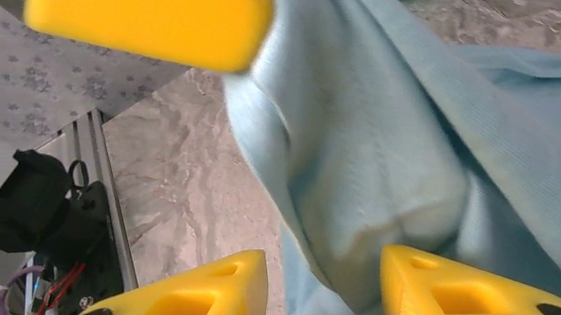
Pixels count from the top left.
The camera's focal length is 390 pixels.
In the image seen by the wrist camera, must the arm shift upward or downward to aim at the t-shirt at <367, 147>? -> up
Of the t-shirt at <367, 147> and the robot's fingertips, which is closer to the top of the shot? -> the t-shirt at <367, 147>
